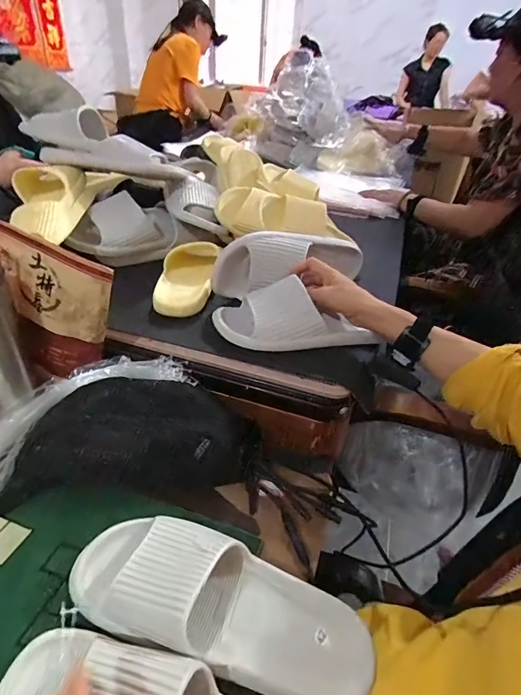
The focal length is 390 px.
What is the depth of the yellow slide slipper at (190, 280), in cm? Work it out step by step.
Opposite edges: (194, 242), (176, 317)
True size across the view ≈ 13.1 cm
Size in pixels = √((194 - 176)² + (317 - 242)²) = 77 px
Depth = focal length × true size / size in pixels = 390 × 13.1 / 77 = 66.4 cm
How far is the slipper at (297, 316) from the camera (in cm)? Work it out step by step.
Opposite edges: (212, 314), (380, 341)
True size across the view ≈ 24.1 cm
Size in pixels = √((380 - 212)² + (341 - 314)²) = 170 px
Depth = focal length × true size / size in pixels = 390 × 24.1 / 170 = 55.3 cm
